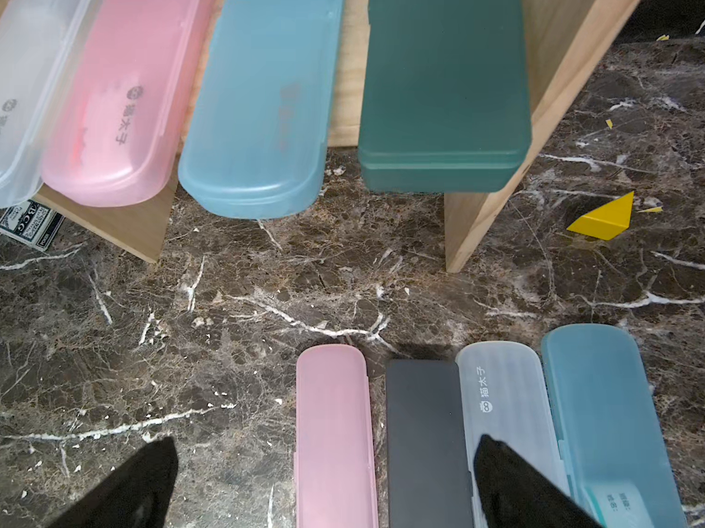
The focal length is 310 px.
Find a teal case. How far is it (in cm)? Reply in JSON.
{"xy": [444, 125], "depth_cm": 13.1}
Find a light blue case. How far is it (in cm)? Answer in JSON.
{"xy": [252, 160], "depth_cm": 15.1}
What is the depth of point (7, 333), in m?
0.432
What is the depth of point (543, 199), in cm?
35.9
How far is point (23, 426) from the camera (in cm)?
38.4
